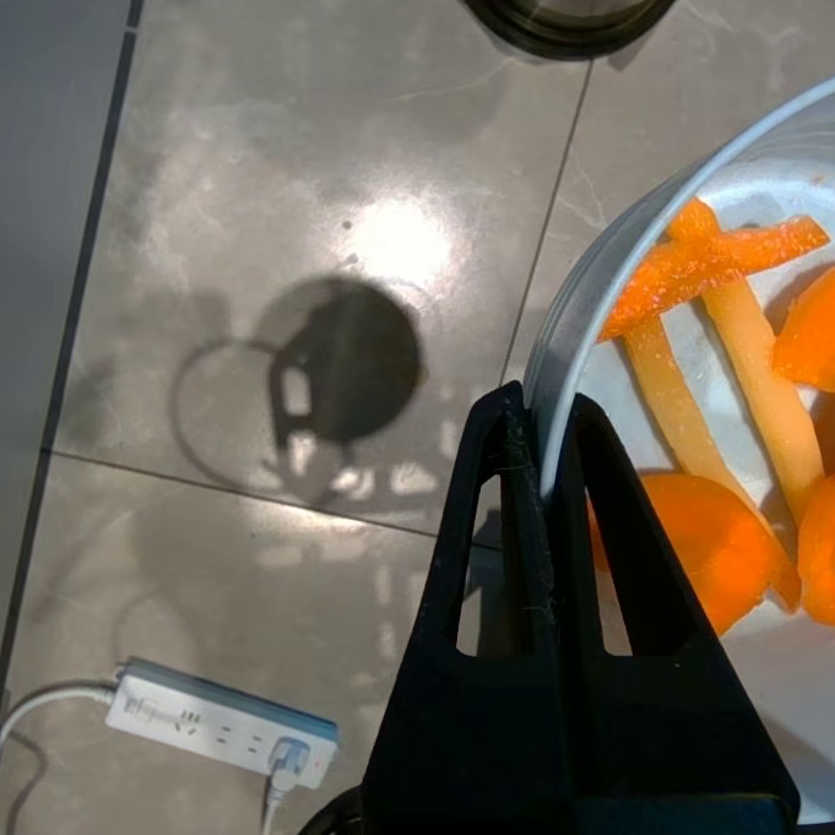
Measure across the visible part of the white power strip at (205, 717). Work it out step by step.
Actual size ≈ 20.7 cm
Edge pixels: (116, 690), (333, 757)
Apparent size = √((333 - 116)² + (757 - 690)²) = 227 px
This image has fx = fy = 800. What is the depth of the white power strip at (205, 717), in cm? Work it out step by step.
Depth = focal length · actual size / apparent size = 800 · 20.7 / 227 = 73.0 cm
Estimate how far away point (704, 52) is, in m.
0.72
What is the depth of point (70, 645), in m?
0.72
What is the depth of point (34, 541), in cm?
69.8
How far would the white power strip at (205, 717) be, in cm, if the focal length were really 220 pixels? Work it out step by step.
Depth = focal length · actual size / apparent size = 220 · 20.7 / 227 = 20.1 cm
